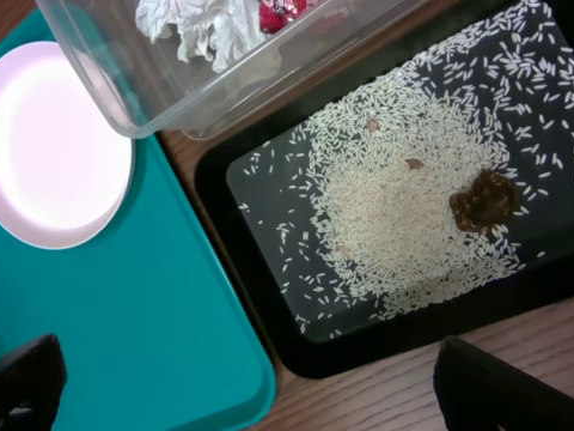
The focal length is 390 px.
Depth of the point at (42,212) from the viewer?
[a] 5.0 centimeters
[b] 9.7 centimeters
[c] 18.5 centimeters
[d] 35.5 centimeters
[d]

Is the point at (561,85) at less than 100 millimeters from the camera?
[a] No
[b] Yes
[a]

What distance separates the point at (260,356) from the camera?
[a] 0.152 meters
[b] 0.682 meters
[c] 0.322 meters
[c]

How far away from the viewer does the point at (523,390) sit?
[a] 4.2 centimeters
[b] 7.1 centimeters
[b]

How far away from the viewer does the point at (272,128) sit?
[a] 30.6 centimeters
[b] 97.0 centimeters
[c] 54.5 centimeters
[a]

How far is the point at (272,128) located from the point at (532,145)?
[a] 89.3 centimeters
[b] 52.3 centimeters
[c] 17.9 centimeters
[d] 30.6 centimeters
[c]

